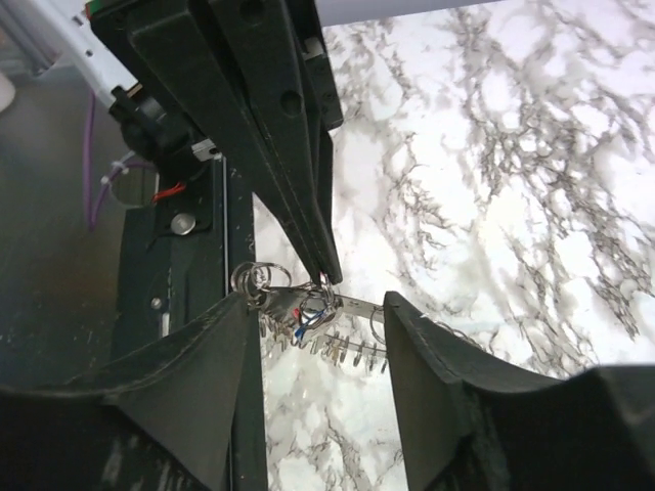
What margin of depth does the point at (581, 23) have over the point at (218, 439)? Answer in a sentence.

My estimate is 50.5 cm.

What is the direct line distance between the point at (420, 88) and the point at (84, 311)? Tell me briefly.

Roughly 52.0 cm.

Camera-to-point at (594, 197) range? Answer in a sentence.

The point at (594, 197) sits about 47.3 cm away.

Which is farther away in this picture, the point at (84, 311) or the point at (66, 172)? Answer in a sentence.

The more distant is the point at (66, 172).

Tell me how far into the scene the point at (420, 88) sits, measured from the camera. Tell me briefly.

About 57.0 cm.

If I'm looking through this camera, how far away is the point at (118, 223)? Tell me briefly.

Roughly 50.3 cm.

